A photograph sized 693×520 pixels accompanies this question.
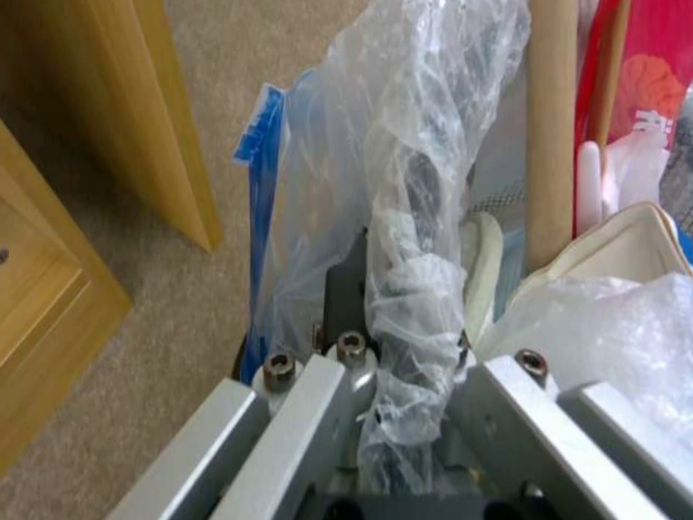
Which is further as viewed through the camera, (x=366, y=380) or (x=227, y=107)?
(x=227, y=107)

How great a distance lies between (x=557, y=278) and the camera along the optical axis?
0.447 ft

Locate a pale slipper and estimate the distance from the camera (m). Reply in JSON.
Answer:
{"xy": [621, 244], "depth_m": 0.134}

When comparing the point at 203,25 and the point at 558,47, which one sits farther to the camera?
the point at 203,25

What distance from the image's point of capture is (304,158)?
14.6cm

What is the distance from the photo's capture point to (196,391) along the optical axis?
40.7cm

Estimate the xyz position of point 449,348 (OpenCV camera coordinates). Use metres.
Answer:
(0.026, 0.017, 0.093)

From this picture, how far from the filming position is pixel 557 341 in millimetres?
120

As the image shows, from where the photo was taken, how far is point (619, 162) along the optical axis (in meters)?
0.149

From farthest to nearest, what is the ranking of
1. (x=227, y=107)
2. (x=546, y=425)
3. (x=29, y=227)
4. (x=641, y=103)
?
(x=227, y=107)
(x=29, y=227)
(x=641, y=103)
(x=546, y=425)

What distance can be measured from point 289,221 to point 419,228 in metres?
0.077

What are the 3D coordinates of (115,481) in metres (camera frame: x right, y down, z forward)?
(-0.235, 0.169, 0.362)

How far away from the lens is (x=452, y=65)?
0.098 m

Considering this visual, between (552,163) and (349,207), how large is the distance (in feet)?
0.250

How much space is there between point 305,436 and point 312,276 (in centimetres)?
8.1

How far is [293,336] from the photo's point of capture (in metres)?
0.158

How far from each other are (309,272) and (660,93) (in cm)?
14.5

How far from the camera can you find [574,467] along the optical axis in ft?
0.208
